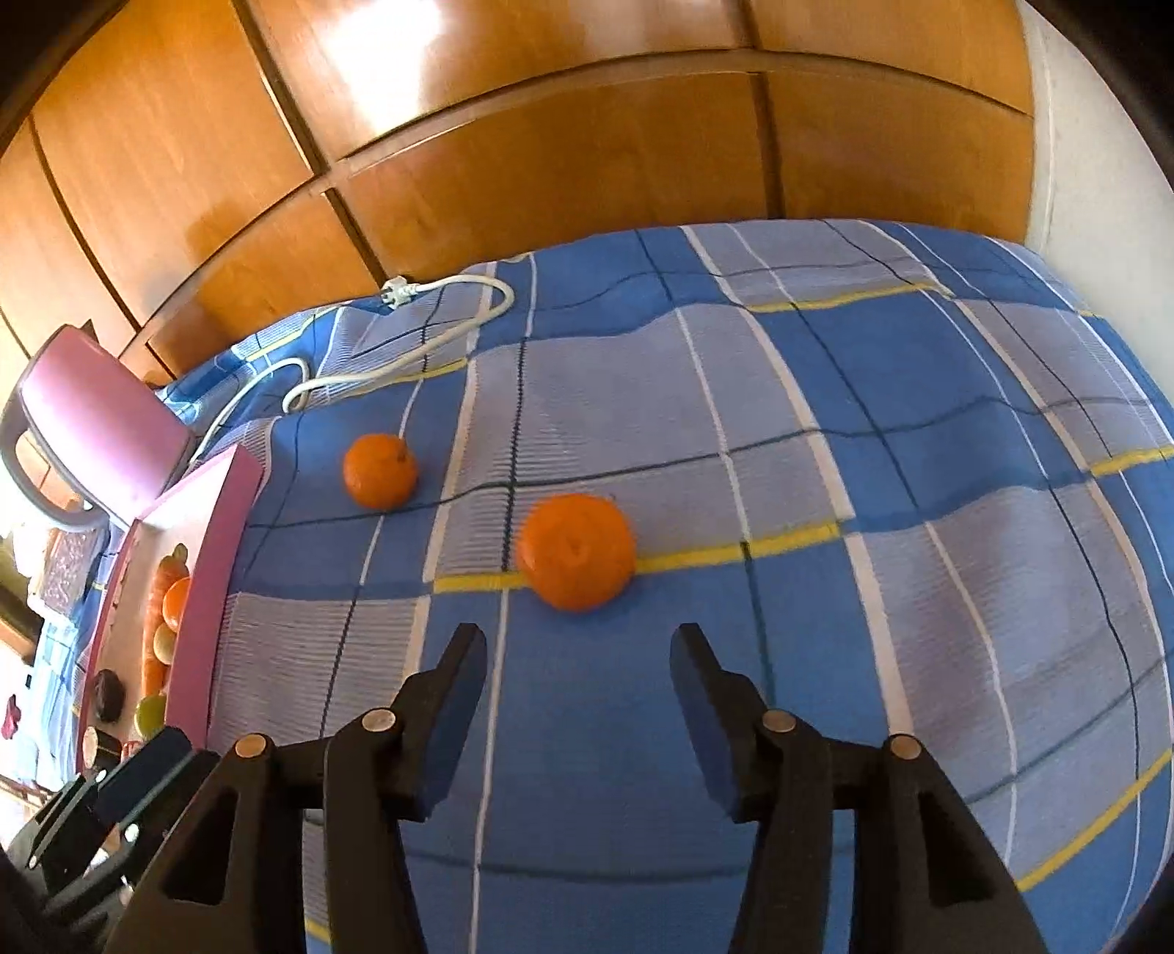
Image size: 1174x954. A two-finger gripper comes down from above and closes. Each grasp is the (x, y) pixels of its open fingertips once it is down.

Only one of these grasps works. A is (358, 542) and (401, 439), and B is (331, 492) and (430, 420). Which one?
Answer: A

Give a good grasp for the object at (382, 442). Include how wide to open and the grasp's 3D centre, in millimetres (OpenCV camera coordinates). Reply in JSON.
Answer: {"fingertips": [[337, 524], [446, 447]], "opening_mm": 71, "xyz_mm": [-95, -13, 216]}

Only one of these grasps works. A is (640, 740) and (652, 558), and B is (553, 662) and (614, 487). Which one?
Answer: B

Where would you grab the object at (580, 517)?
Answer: [[507, 604], [658, 528]]

